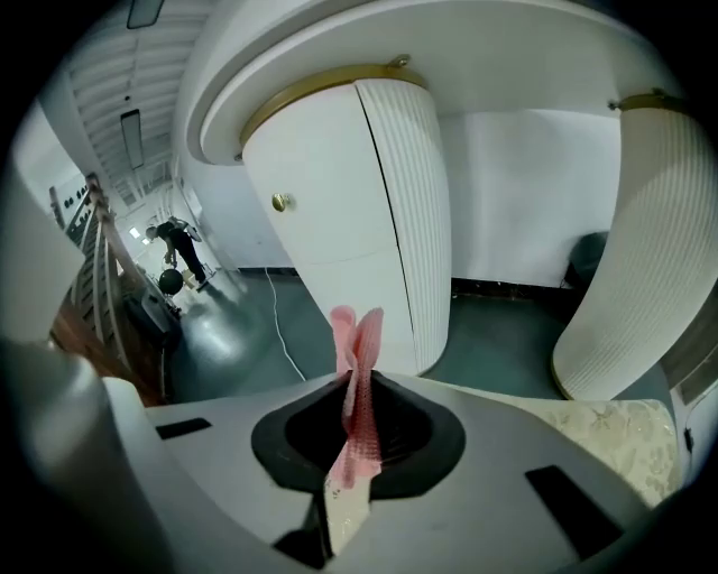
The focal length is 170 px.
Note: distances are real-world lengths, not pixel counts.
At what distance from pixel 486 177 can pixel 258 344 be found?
135.6 centimetres

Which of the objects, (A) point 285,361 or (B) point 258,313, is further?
(B) point 258,313

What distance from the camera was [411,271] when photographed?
28.7cm

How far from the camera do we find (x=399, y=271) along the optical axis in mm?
278

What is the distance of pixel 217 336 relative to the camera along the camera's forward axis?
44.06 inches

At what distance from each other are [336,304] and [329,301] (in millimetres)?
15

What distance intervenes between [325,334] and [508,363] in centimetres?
77.6

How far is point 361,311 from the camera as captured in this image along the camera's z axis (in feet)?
1.05

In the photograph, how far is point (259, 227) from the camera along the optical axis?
1287mm

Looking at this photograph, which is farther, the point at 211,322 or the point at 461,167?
the point at 211,322

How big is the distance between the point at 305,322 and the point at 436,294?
77.1 centimetres

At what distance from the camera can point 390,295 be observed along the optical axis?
0.30 metres

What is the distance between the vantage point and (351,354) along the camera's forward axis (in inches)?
4.11

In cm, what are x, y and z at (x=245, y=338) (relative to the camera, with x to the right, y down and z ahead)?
(-79.9, 33.8, 99.6)

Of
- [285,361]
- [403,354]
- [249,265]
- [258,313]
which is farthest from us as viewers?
[249,265]

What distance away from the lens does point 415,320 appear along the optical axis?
0.36 meters

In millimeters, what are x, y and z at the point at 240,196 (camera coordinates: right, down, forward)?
(-1043, -790, 1161)

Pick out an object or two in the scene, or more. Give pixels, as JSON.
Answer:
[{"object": "seat", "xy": [611, 432]}, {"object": "pink cloth", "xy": [357, 387]}]
